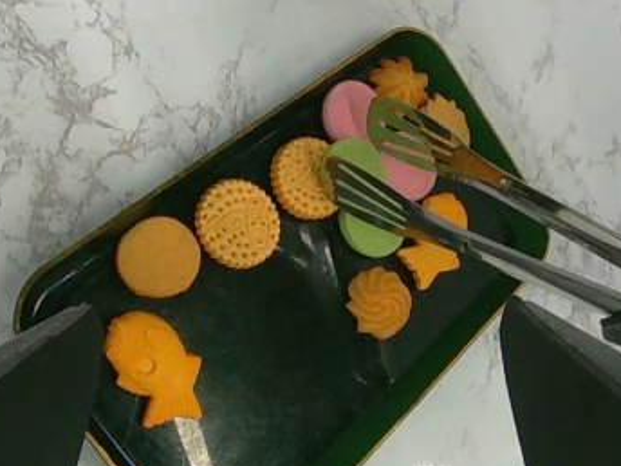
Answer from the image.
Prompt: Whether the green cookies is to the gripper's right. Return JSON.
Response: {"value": true}

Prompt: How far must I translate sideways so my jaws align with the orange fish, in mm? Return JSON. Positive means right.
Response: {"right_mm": -71}

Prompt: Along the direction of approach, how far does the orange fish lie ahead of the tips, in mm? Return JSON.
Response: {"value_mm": 87}

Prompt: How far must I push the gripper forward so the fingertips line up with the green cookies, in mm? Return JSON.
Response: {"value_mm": 186}

